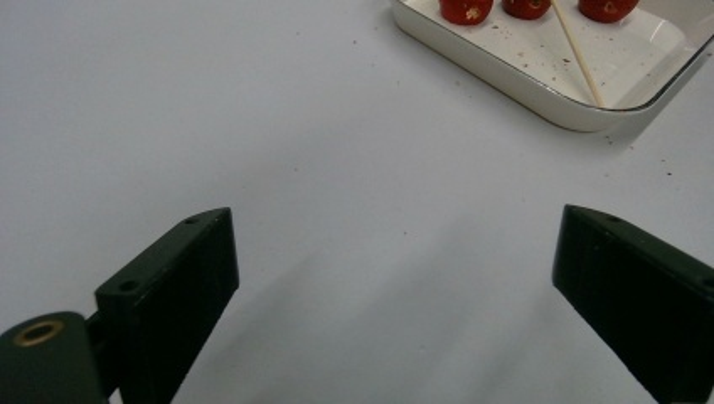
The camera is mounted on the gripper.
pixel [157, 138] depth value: 154 mm
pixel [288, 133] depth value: 159 mm
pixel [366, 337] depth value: 112 mm
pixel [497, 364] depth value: 110 mm
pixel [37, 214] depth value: 131 mm
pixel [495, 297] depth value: 121 mm
